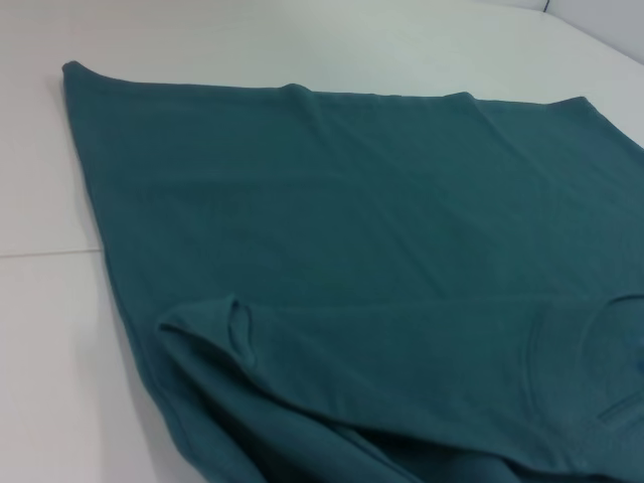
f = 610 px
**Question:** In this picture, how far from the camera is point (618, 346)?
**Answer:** 0.344 meters

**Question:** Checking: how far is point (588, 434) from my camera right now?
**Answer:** 0.284 meters

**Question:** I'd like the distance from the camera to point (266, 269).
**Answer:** 0.329 meters

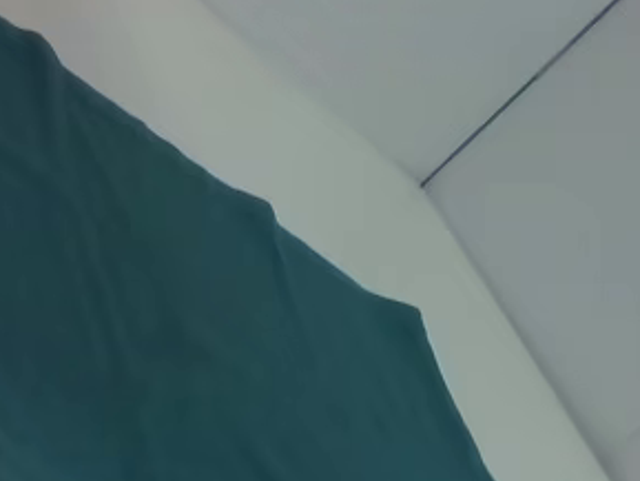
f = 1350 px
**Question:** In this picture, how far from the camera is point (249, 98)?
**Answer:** 1.075 meters

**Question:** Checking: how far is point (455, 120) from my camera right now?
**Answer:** 1.394 meters

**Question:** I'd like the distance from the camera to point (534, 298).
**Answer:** 1.280 meters

